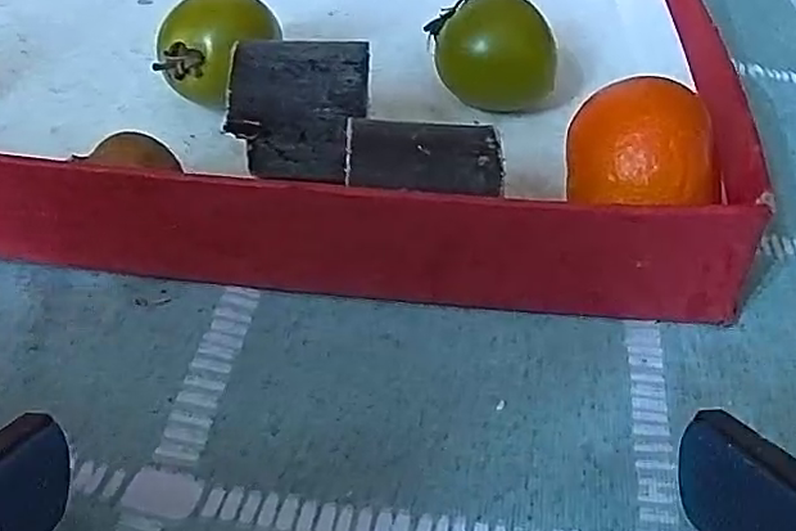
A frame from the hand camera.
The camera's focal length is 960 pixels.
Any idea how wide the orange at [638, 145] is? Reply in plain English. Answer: The width of the orange at [638, 145] is 33 mm.
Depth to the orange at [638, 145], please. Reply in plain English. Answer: Relative to the camera, the orange at [638, 145] sits at a depth of 205 mm.
